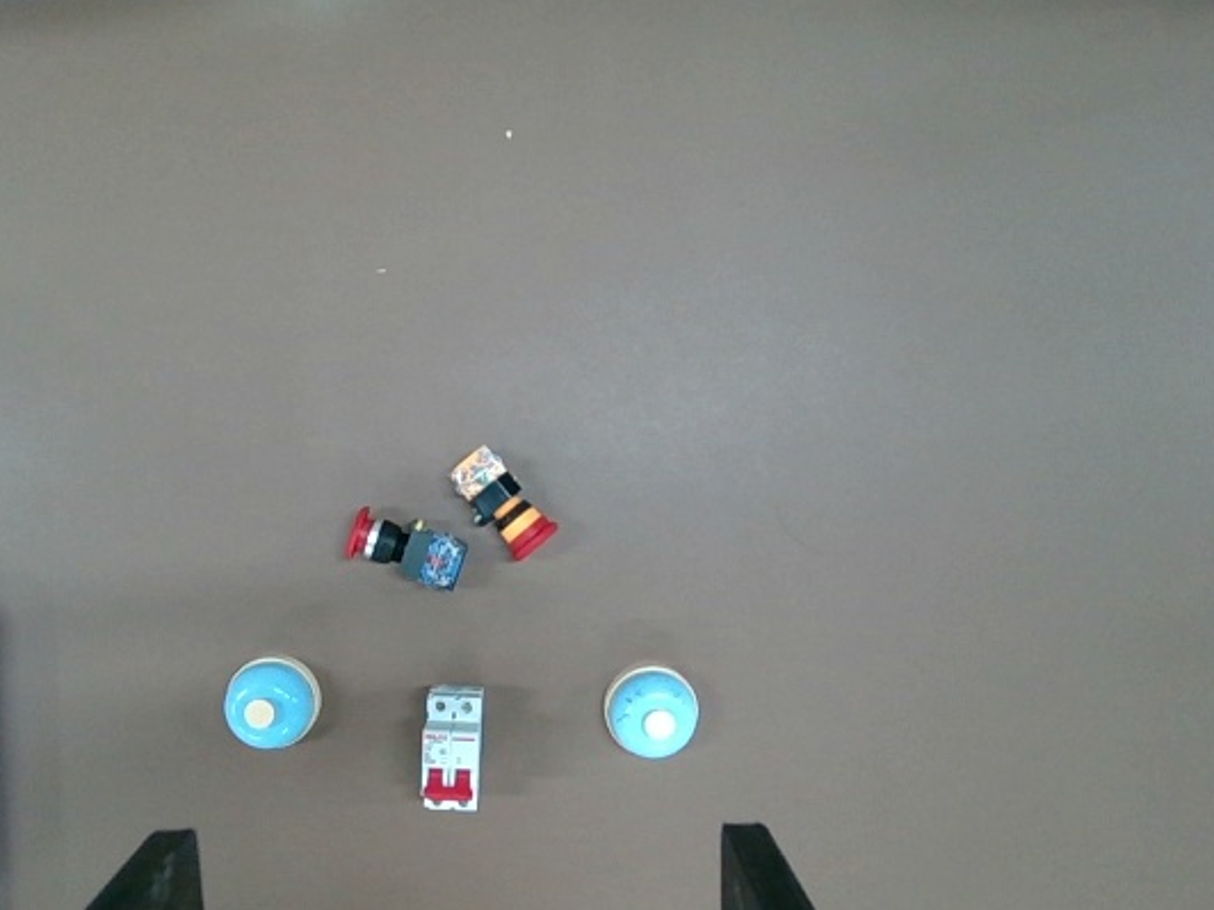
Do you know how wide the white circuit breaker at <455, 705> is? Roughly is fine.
4 cm
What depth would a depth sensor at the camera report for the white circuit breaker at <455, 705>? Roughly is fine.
58 cm
